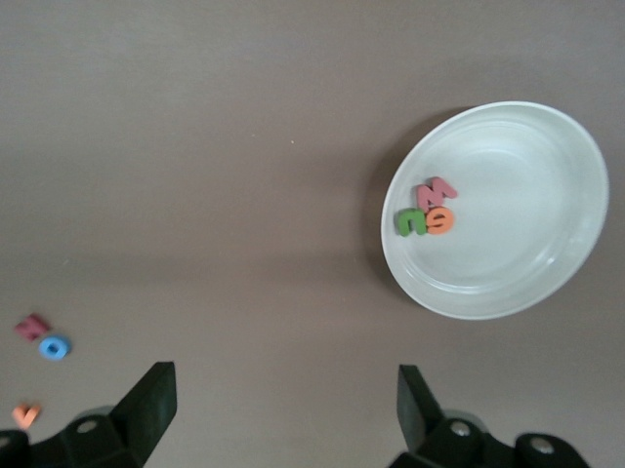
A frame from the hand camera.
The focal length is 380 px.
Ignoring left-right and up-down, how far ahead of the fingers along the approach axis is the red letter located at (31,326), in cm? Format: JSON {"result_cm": 20.1}
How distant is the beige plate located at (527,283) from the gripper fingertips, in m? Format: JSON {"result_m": 0.297}
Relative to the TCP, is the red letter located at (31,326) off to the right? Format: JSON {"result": false}
